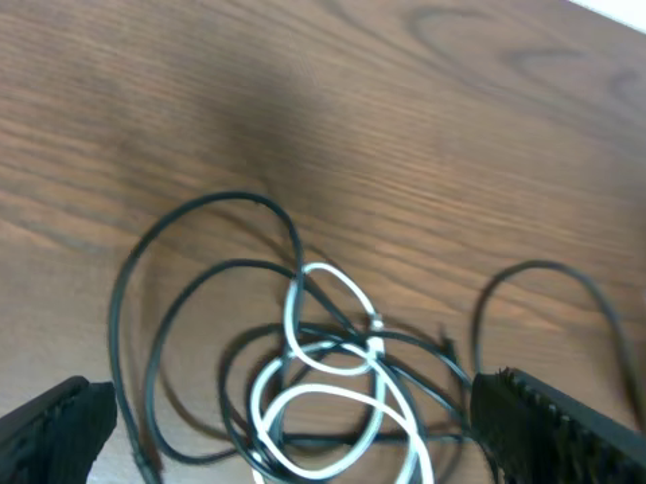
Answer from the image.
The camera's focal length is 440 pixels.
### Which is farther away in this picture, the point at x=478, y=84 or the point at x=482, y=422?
the point at x=478, y=84

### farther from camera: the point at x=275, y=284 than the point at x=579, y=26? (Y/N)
N

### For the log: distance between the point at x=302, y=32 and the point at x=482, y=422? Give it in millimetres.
319 mm

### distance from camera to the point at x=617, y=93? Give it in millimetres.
466 mm

